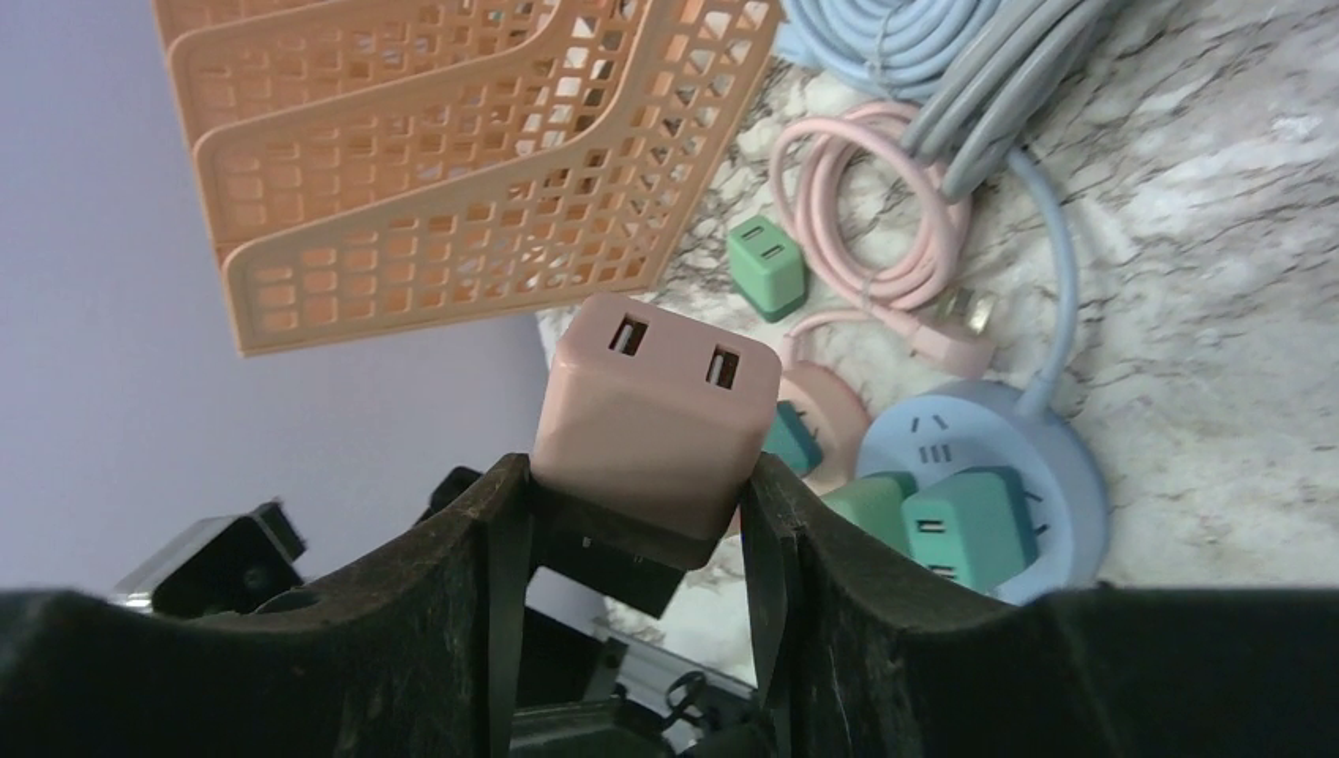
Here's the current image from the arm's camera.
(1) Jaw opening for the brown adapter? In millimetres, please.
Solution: 40 millimeters
